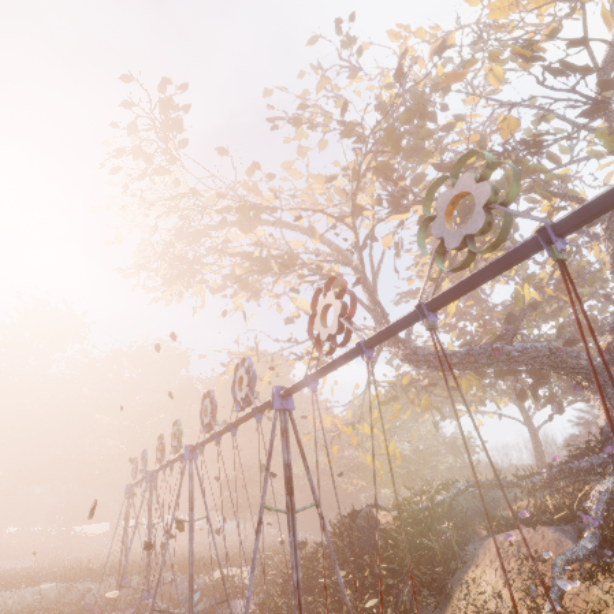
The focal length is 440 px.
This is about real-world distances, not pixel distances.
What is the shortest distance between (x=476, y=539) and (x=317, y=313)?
39.3 ft

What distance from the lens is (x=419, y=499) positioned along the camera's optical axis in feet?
65.7

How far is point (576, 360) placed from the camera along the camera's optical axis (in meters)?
18.5

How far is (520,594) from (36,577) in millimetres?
30287

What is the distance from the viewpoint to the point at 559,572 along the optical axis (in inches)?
400

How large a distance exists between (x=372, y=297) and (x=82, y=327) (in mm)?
70159

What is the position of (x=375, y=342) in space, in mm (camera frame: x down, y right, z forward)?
(479, 822, 5584)

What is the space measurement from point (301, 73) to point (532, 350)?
17.2 m

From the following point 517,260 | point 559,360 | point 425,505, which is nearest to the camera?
point 517,260

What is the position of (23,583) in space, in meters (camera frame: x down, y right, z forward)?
(18.01, -18.49, 24.77)

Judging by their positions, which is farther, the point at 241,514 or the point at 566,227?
the point at 241,514

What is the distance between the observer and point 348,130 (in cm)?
1570

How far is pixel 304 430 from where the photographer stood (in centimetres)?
6121

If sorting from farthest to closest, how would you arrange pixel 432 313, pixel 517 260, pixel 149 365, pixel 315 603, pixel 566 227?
pixel 149 365 → pixel 315 603 → pixel 432 313 → pixel 517 260 → pixel 566 227

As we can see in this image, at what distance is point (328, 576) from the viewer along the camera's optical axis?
14725 mm

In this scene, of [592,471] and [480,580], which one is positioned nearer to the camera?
[480,580]

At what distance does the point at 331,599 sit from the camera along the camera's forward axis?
1392 cm

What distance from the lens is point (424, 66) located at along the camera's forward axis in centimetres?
2353

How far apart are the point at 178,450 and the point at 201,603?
13118 millimetres

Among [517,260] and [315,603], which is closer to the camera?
[517,260]

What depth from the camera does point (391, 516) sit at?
15352 mm

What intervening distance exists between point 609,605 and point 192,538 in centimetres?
956

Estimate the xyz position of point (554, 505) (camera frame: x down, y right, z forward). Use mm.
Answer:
(6444, 7851, 14282)
